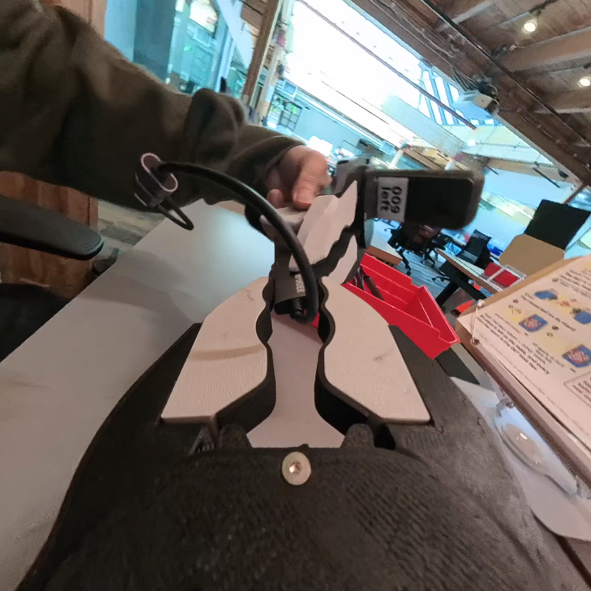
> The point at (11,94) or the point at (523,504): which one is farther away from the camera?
The point at (11,94).
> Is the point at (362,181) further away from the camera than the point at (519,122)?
Nope.
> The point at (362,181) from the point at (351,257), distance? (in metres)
0.060 m.
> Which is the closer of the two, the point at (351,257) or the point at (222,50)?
The point at (351,257).
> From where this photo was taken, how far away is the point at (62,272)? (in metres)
0.827 m.
